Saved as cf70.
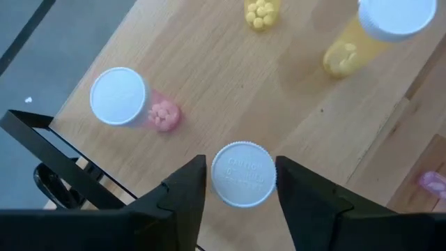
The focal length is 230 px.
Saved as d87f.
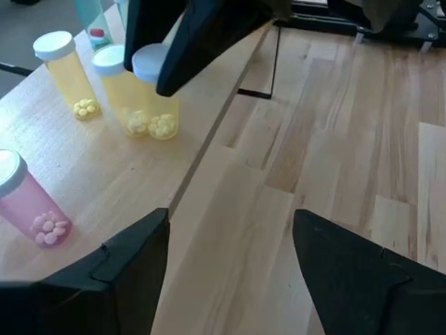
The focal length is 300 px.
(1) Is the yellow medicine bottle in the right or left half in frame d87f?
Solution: left
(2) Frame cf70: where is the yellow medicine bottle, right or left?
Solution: right
